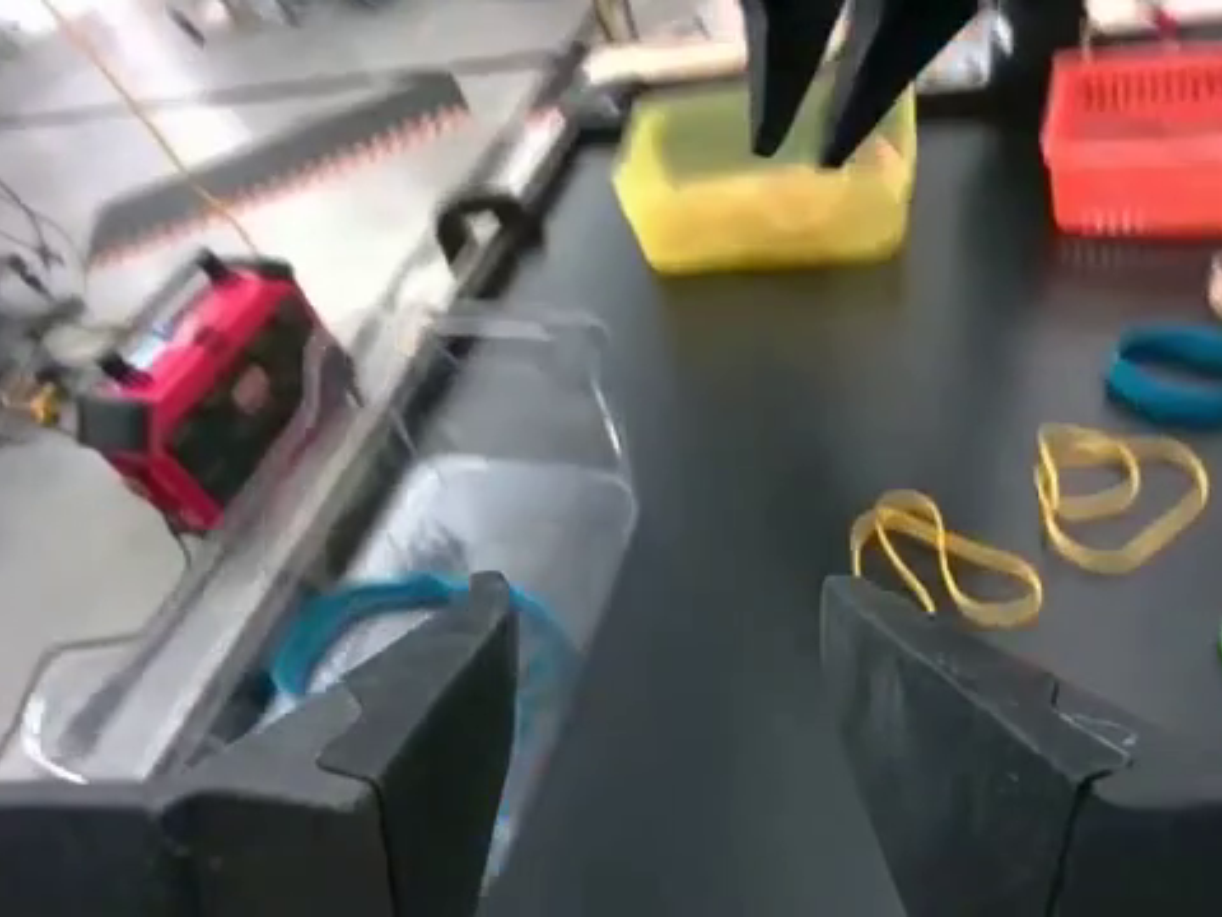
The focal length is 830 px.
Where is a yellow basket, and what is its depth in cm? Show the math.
Pixel: (729, 212)
Edge pixels: (614, 184), (911, 166)
Size in pixels = sqrt((911 - 614)^2 + (184 - 166)^2) = 298 px
Actual size ≈ 18.3 cm
Depth = focal length * actual size / size in pixels = 830 * 18.3 / 298 = 51.0 cm
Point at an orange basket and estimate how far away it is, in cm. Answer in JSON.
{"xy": [1169, 113], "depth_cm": 50.7}
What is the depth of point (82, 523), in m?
1.96
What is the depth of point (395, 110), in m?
3.25
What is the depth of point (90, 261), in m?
3.00
